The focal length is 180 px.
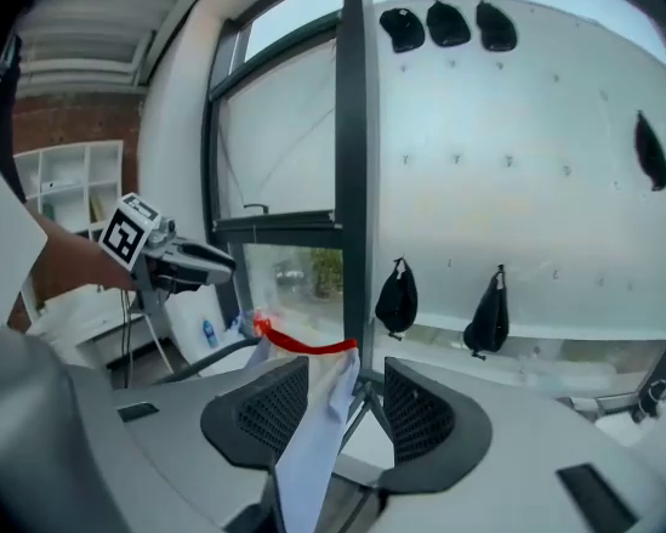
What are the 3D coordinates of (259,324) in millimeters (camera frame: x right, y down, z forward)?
(-436, 339, 1014)

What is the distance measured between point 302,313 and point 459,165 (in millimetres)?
885

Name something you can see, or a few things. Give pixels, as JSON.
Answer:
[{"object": "blue sleeve", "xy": [311, 447]}]

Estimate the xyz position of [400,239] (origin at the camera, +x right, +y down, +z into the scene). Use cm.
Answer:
(21.5, -8.6, 55.6)

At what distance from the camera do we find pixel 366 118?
0.412 metres

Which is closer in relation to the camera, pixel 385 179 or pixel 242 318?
pixel 385 179

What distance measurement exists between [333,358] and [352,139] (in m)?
0.548

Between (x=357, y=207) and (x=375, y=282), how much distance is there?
10.15 inches

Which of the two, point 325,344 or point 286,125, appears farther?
point 325,344

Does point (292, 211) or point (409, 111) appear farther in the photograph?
point (292, 211)

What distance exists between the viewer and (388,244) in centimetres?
58.0

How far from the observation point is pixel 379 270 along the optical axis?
0.615m

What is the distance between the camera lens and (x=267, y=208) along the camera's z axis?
0.760 m

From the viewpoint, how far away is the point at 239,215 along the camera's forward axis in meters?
0.874

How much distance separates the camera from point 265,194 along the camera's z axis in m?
0.749

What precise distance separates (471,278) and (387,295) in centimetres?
27.0

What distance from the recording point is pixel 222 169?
2.838ft

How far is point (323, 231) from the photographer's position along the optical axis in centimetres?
60.5
